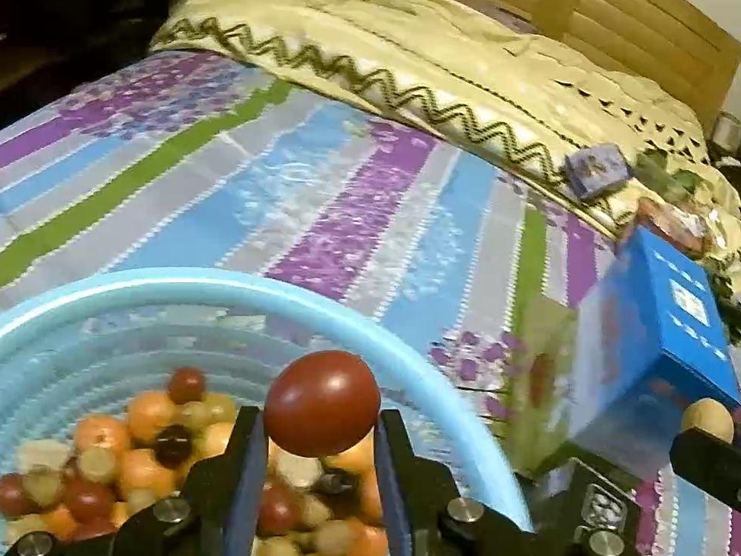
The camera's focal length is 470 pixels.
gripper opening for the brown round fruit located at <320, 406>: 29 mm
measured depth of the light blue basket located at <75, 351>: 273 mm
